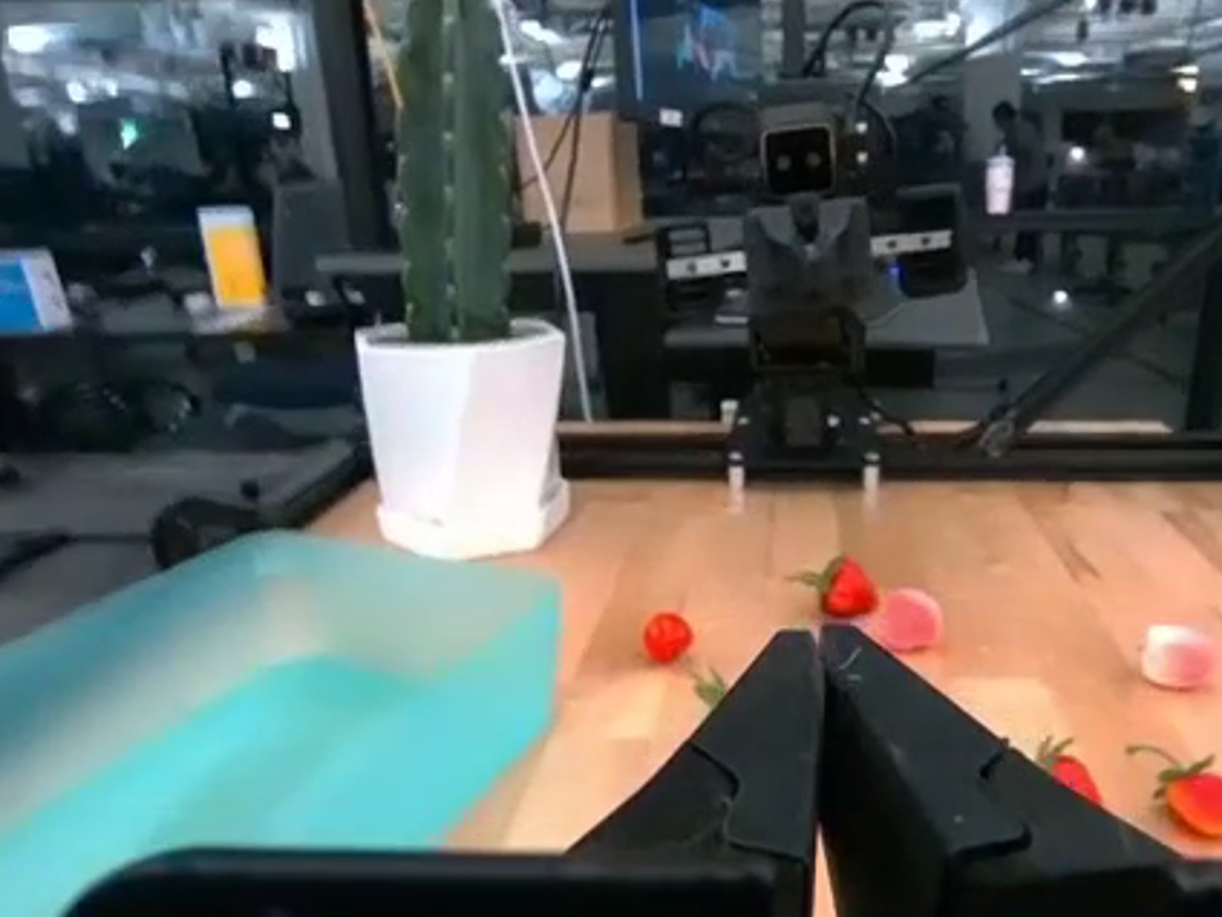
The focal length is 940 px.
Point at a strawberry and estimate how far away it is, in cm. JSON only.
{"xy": [1194, 791], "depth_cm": 36.0}
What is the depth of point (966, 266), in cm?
58.5
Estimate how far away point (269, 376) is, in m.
3.346
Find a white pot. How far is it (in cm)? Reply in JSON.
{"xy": [465, 399], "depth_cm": 57.4}
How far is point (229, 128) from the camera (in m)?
3.523
